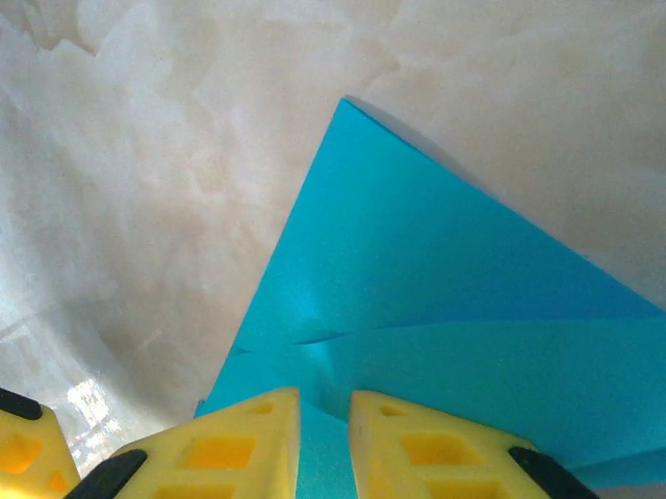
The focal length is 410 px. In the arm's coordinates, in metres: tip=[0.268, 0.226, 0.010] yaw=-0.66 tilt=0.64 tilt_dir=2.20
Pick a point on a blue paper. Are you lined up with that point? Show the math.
Blue paper: at (408, 288)
Going straight down, the gripper lands at: (335, 408)
Error right in the image ≈ 0.016 m
Error up in the image ≈ 0.033 m
Image right, in the arm's axes = (cos(yaw), sin(yaw)) = (cos(-0.66), sin(-0.66)) = (0.790, -0.613)
Image up, in the arm's axes = (-sin(yaw), cos(yaw)) = (0.613, 0.790)
Move = error right × image right + error up × image up = 0.016 × (0.790, -0.613) + 0.033 × (0.613, 0.790) = (0.033, 0.016) m
Target = tip + move = (0.268, 0.226) + (0.033, 0.016) = (0.301, 0.242) m
Distance to move = √(0.033² + 0.016²) = 0.037 m
Lined up (within 0.02 m)? 0.037 ≥ 0.02, so no
